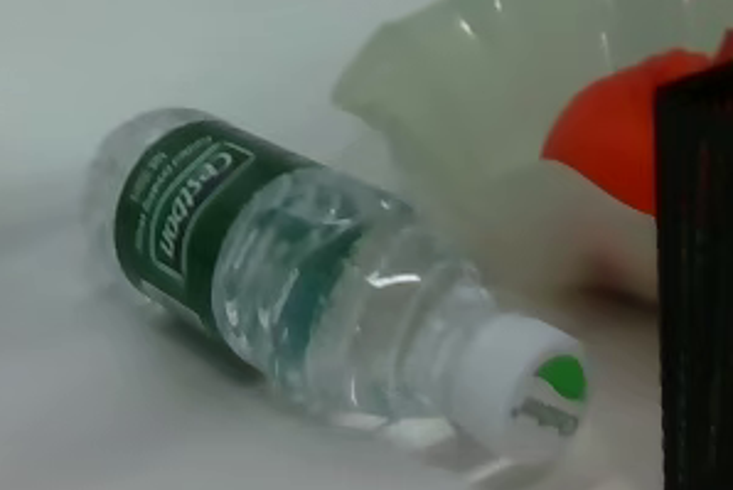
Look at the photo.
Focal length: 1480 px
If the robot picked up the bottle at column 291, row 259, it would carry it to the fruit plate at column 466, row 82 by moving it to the right in the frame.
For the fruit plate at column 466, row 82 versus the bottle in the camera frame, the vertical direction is up.
